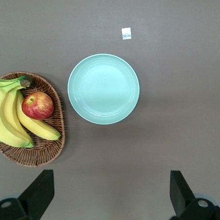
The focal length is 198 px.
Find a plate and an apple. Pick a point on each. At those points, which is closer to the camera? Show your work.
Plate: at (75, 85), depth ≈ 55.5 cm
Apple: at (37, 105), depth ≈ 50.0 cm
Comparison: 50.0 < 55.5
Closer to the camera: apple
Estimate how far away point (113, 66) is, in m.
0.552
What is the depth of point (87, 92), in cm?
56.5
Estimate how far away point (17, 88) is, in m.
0.493
